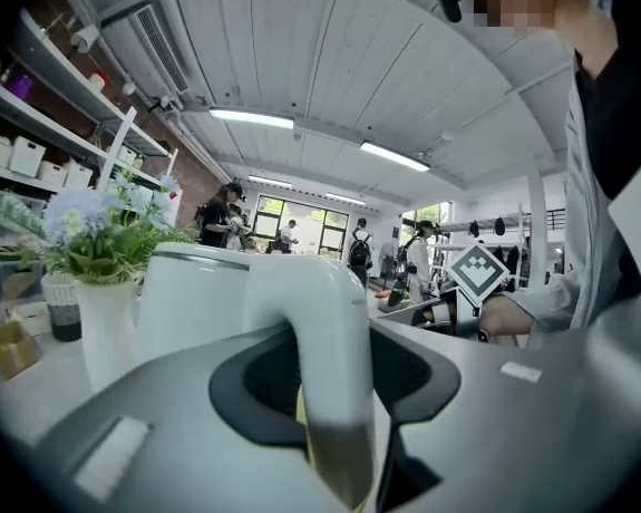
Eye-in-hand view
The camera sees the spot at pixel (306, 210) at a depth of 190.3 inches.
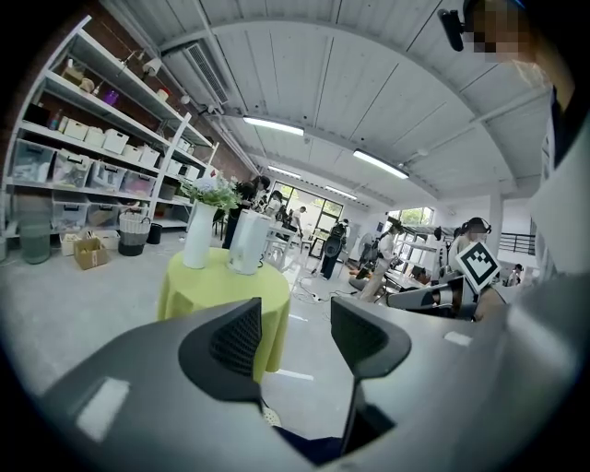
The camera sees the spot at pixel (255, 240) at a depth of 20.5 inches.
